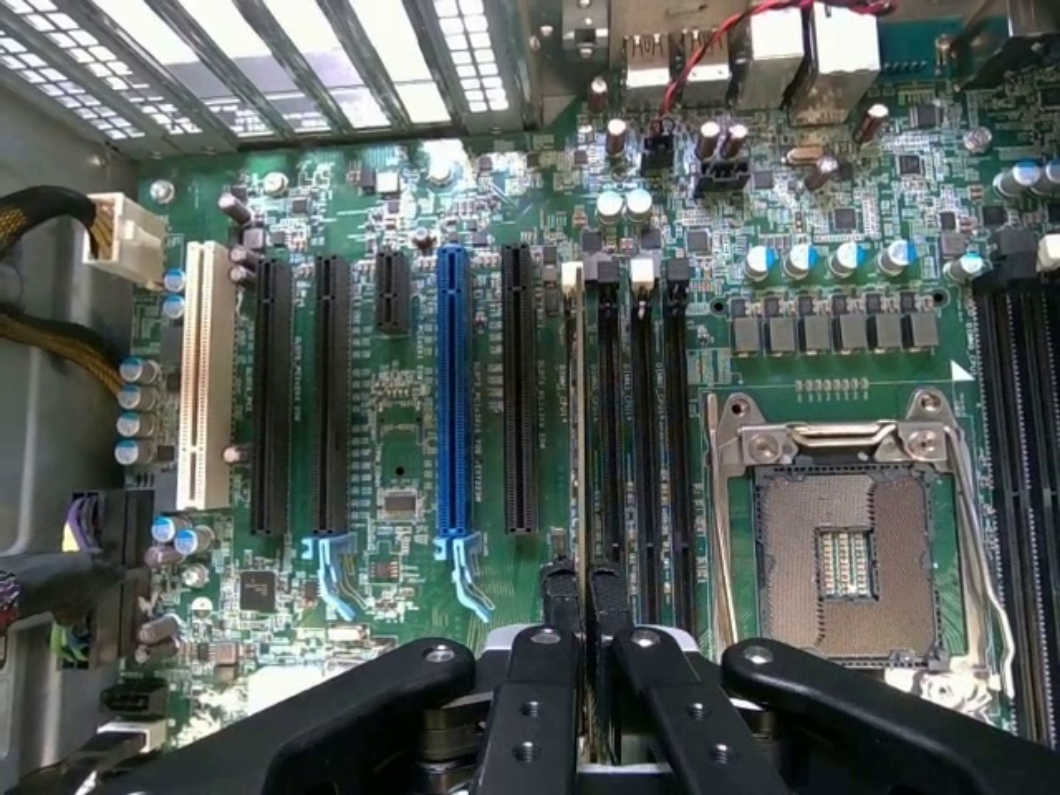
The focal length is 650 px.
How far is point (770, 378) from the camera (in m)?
0.20
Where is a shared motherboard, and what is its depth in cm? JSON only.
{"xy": [674, 351], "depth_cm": 20.1}
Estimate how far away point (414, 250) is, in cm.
21.6
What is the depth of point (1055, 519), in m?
0.18
